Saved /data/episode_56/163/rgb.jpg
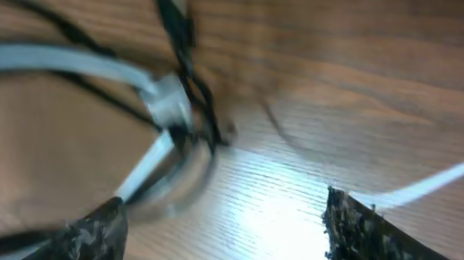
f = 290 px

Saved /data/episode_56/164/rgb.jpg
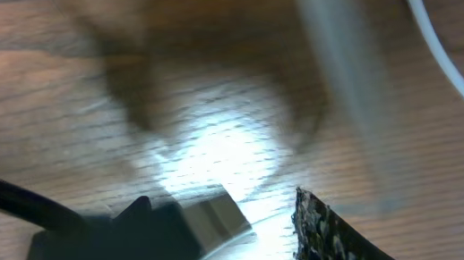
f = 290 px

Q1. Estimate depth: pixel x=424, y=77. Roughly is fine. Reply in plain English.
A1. Seen from the camera, pixel x=424, y=77 lies at a depth of 11 centimetres.

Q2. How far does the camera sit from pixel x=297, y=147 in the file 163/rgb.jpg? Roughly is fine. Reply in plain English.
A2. The distance between the lens and pixel x=297, y=147 in the file 163/rgb.jpg is 22 centimetres.

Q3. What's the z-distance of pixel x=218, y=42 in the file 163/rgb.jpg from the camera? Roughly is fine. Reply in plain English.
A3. Pixel x=218, y=42 in the file 163/rgb.jpg has a depth from the camera of 24 centimetres.

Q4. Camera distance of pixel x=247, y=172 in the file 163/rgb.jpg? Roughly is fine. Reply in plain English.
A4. The estimated depth of pixel x=247, y=172 in the file 163/rgb.jpg from the camera is 24 centimetres.

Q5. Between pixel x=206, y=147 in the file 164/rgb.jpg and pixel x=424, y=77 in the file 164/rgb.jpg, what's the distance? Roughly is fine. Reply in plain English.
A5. Pixel x=206, y=147 in the file 164/rgb.jpg and pixel x=424, y=77 in the file 164/rgb.jpg are 8 centimetres apart.

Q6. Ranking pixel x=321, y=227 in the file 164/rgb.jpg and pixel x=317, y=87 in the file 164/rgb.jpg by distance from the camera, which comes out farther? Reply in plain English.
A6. Between pixel x=317, y=87 in the file 164/rgb.jpg and pixel x=321, y=227 in the file 164/rgb.jpg, the one that lies farther from the camera is pixel x=317, y=87 in the file 164/rgb.jpg.

